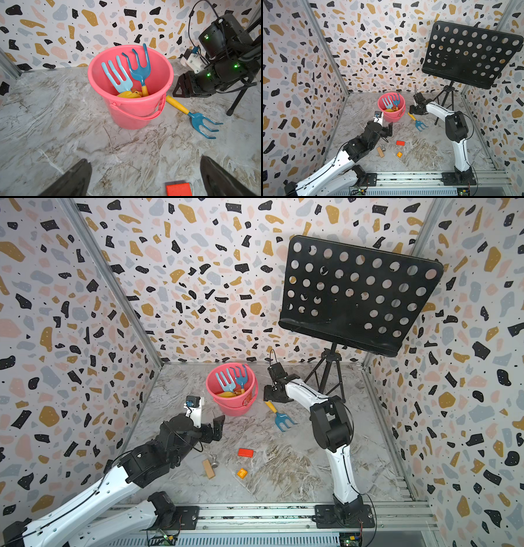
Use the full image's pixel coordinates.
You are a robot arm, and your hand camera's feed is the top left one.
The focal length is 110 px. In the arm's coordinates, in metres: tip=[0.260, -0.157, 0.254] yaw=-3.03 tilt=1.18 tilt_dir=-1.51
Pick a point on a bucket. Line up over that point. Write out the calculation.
Bucket: pixel (131, 114)
Where the gripper would land: (134, 189)
Gap right in the image ≈ -0.020 m
Gap up in the image ≈ 0.114 m
Image right, in the arm's axes = (cos(yaw), sin(yaw)) = (cos(-3.03), sin(-3.03)) = (-0.994, -0.111)
Image up, in the arm's axes = (-sin(yaw), cos(yaw)) = (0.111, -0.994)
Move = gap right × image right + gap up × image up = -0.020 × (-0.994, -0.111) + 0.114 × (0.111, -0.994) = (0.033, -0.111) m
Goal = tip + move = (0.260, -0.157) + (0.033, -0.111) = (0.293, -0.268) m
Distance to move = √(0.033² + (-0.111)²) = 0.116 m
Already lined up (within 0.02 m)? 0.116 ≥ 0.02, so no
